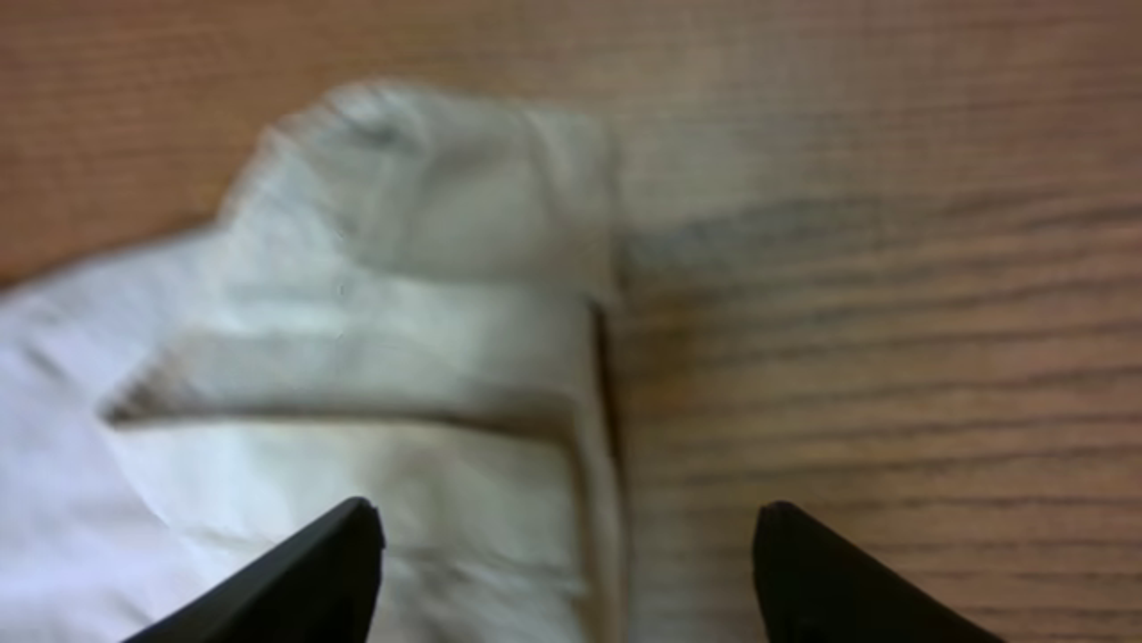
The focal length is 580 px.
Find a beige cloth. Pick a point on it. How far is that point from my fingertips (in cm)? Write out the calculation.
Where the fingertips would meet: at (564, 532), depth ≈ 9.5 cm
Beige cloth: at (405, 277), depth ≈ 14.5 cm
Ahead = object depth - fingertip depth = 14.5 - 9.5 = 5.0 cm
Right of the fingertips ≈ -4.0 cm
Down from the fingertips ≈ -4.5 cm
Total distance = sqrt(ahead^2 + right^2 + down^2) = sqrt(5.0^2 + (-4.0)^2 + (-4.5)^2) = 7.8 cm
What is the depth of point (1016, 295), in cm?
13.6
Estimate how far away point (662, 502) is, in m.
0.149
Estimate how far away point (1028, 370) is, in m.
0.137
